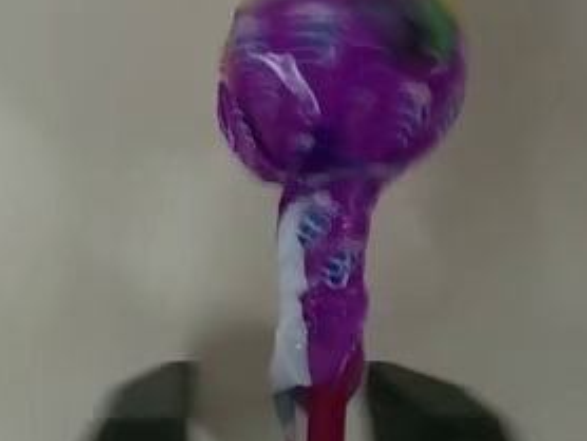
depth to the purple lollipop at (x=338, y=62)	3.2 in
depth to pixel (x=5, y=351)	4.2 in
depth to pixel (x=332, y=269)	3.5 in
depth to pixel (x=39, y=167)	4.1 in
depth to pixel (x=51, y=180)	4.1 in
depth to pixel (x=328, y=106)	3.2 in
